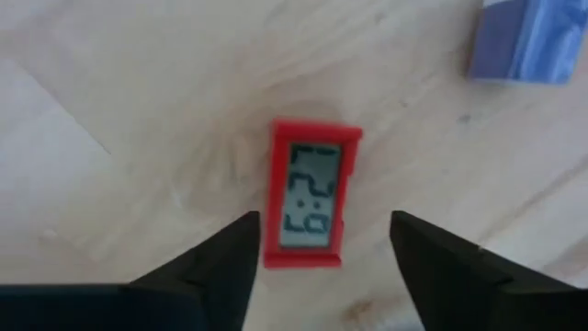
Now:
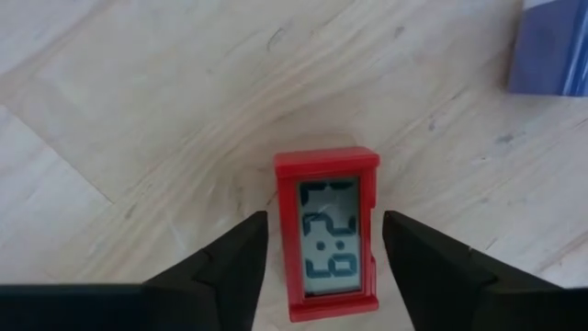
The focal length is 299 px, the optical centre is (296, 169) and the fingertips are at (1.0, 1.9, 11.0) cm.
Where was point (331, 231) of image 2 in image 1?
[312, 192]
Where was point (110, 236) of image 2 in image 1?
[111, 191]
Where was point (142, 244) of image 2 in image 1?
[141, 199]
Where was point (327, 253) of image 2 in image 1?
[305, 211]
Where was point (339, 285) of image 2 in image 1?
[310, 241]
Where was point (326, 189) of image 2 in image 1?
[313, 153]
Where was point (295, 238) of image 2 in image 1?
[280, 193]
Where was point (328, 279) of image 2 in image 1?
[302, 235]
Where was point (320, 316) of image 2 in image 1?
[290, 266]
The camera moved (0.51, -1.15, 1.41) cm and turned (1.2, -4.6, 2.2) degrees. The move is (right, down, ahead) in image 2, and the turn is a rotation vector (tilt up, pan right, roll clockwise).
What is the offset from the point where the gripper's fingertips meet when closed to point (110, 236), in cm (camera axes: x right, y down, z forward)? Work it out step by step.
Match in image 1: (111, 191)
Lens distortion: small
With the camera's turn undone = (111, 191) rotated by (-1.2, 4.6, -2.2) degrees = (143, 203)
Shift in x = 143 - 110 = 33 px
Pixels from centre = 143 - 296 = -153 px
Depth = (focal length * move right - pixels from centre * move ahead) / shift = (299 * 0.51 - (-153) * 1.41) / 33 = (152.49 - (-215.73)) / 33 = 368.22 / 33 = 11.2 cm
Right of the camera = (x - centre x) * depth / focal length = (110 - 296) * 11.2 / 299 = -7.0 cm
Down from the camera = (y - centre y) * depth / focal length = (236 - 169) * 11.2 / 299 = 2.5 cm
From the fingertips = (right, down, depth) - fingertips = (-7.0, 2.5, 11.2) - (1.0, 1.9, 11.0) = (-8.0, 0.6, 0.2) cm
Would closing now pinch that exact spot? no
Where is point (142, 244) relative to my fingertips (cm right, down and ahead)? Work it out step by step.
Match in image 1: (141, 199)
Lens distortion: small
With the camera's turn undone = (141, 199) rotated by (-1.2, 4.6, -2.2) degrees = (171, 209)
Shift in y = 209 - 244 = -35 px
Pixels from centre = 209 - 169 = 40 px
Depth = (focal length * move down - pixels from centre * move ahead) / shift = (299 * (-1.15) - 40 * 1.41) / (-35) = (-343.85 - 56.4) / (-35) = -400.25 / (-35) = 11.4 cm
Right of the camera = (x - centre x) * depth / focal length = (142 - 296) * 11.4 / 299 = -5.9 cm
Down from the camera = (y - centre y) * depth / focal length = (244 - 169) * 11.4 / 299 = 2.9 cm
From the fingertips = (right, down, depth) - fingertips = (-5.9, 2.9, 11.4) - (1.0, 1.9, 11.0) = (-6.9, 1.0, 0.4) cm
Would closing now pinch that exact spot? no
